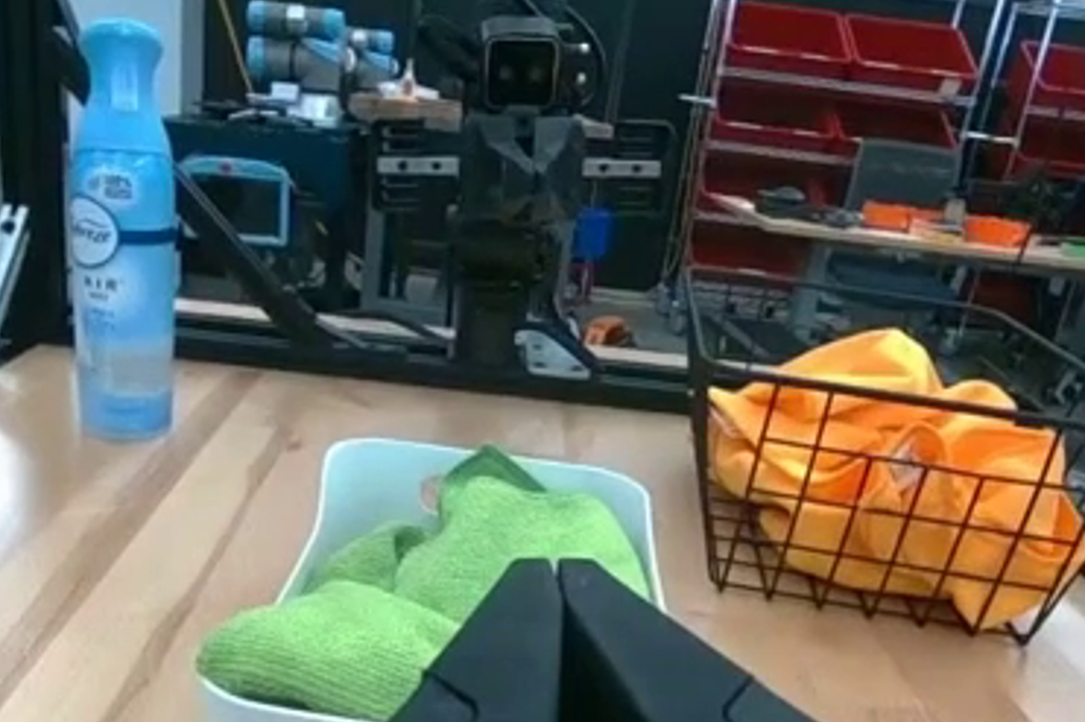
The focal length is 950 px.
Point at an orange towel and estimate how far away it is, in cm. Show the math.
Position in the image: (910, 498)
Edges: (743, 390), (1068, 577)
Apparent span = √((1068 - 743)² + (577 - 390)²) = 375 px
True span ≈ 19.1 cm
Distance from the camera = focal length × true span / apparent span = 950 × 19.1 / 375 = 48.4 cm
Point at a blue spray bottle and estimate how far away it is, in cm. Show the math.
Position in the image: (124, 229)
Edges: (122, 21), (122, 437)
Apparent span = 437 - 21 = 416 px
True span ≈ 23.9 cm
Distance from the camera = focal length × true span / apparent span = 950 × 23.9 / 416 = 54.6 cm
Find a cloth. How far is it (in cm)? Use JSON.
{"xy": [331, 650], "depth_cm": 25.2}
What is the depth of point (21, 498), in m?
0.503
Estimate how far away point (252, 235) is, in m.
2.572
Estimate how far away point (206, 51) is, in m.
3.924
